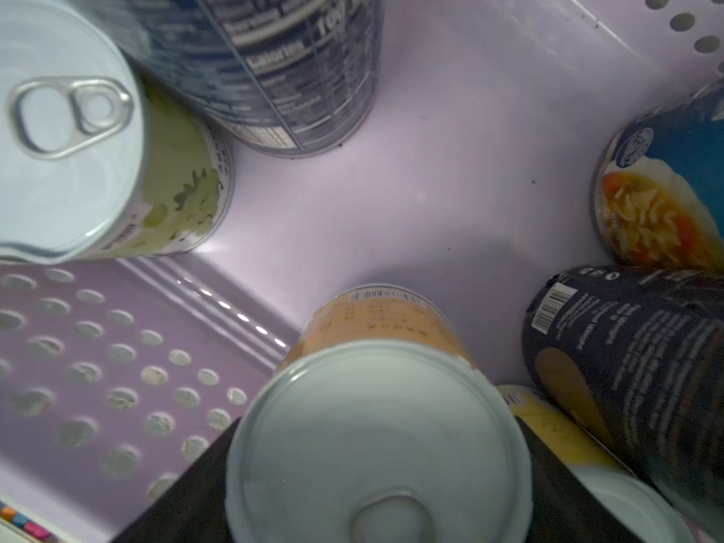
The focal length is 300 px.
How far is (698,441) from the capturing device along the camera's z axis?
7.5 centimetres

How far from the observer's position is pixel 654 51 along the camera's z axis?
0.145 m

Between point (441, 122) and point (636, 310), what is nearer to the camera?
point (636, 310)

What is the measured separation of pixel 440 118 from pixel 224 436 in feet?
0.486

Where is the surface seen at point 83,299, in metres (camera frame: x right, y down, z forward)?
(-0.107, 0.010, 0.121)

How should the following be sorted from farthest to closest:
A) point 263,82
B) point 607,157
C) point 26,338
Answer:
point 607,157 → point 26,338 → point 263,82

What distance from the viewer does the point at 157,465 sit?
9.5cm

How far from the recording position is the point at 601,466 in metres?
0.102

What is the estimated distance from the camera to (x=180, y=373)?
12.4 cm

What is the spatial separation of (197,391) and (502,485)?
0.110m

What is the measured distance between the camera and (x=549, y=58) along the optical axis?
0.472 ft

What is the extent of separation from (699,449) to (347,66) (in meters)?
0.133

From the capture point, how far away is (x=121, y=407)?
0.101 meters

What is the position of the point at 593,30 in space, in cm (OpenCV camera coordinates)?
(11.4, -11.1, 14.4)

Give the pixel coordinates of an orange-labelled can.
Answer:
(375,423)

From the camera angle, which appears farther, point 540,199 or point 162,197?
point 540,199

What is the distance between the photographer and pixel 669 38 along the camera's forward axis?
14.4 centimetres

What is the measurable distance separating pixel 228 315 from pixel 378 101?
0.403ft
